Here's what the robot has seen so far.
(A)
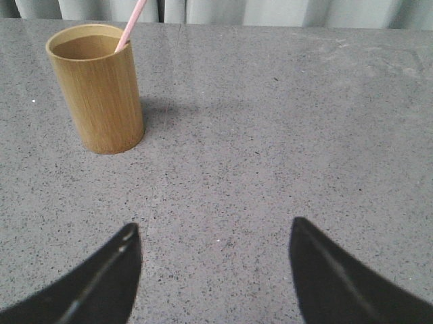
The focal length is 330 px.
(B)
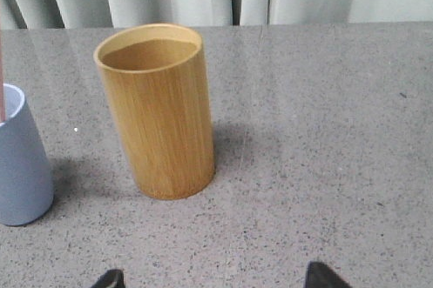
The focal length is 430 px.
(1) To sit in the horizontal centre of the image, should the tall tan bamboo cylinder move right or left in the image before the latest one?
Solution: right
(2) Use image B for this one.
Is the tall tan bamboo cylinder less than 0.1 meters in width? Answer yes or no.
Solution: Yes
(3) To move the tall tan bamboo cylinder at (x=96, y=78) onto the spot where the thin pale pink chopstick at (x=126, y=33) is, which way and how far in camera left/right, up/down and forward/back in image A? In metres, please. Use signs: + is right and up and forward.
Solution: 0.028, 0.046, 0.006
